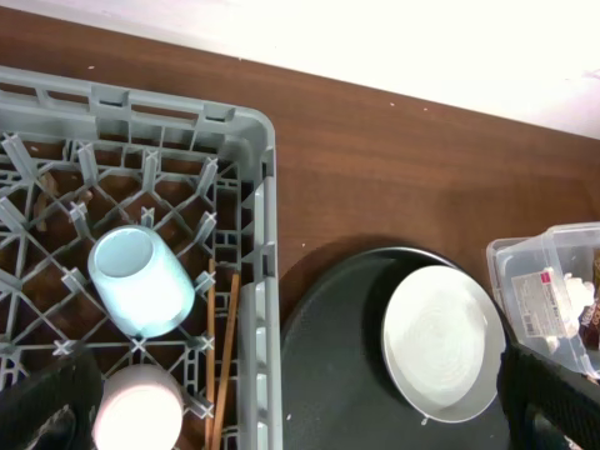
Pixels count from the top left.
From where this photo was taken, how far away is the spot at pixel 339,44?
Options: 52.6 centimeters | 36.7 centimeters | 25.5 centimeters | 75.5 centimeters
52.6 centimeters
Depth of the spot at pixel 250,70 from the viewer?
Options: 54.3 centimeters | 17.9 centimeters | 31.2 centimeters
54.3 centimeters
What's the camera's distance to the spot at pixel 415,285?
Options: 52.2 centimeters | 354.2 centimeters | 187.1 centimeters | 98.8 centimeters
52.2 centimeters
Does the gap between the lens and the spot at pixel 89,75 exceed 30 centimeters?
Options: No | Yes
Yes
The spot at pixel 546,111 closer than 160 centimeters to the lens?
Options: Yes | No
Yes
